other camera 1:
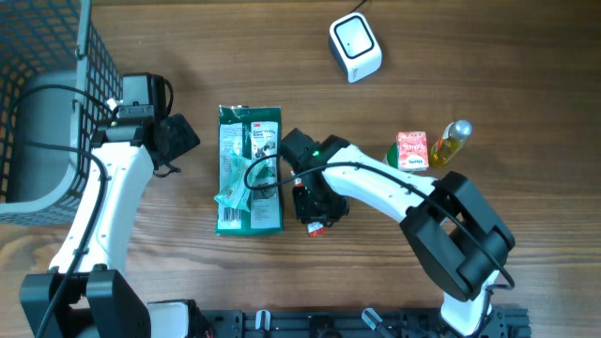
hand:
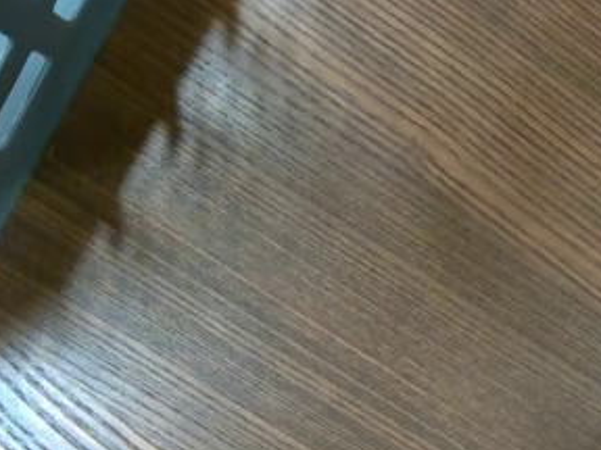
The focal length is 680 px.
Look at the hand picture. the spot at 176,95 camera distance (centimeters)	21.7
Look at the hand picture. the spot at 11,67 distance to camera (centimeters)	17.9
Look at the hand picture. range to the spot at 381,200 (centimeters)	20.8
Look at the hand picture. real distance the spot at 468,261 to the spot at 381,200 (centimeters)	3.3
